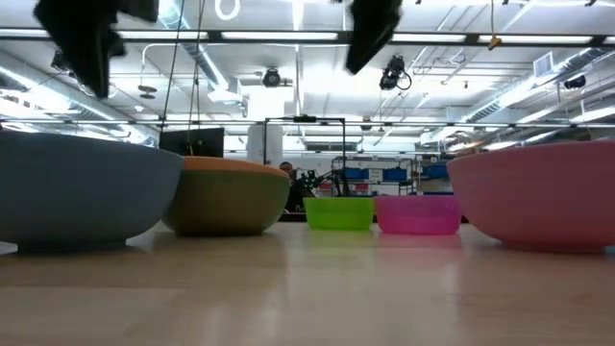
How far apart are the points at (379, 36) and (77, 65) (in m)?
0.347
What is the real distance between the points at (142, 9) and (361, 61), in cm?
29.2
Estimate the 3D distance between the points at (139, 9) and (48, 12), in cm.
9.4
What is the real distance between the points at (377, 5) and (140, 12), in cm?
28.2
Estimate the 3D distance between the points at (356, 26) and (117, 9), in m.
0.291
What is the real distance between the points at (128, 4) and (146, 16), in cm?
2.5
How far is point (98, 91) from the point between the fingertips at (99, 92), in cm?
1.4
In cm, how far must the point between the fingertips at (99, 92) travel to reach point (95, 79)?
2.1
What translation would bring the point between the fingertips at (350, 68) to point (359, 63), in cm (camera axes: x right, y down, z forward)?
1.6, -1.1, 1.1
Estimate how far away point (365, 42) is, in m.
0.417
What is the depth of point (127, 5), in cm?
35.7
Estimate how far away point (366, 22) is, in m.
0.413
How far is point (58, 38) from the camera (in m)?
0.307
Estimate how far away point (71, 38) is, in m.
0.315
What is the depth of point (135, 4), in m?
0.353
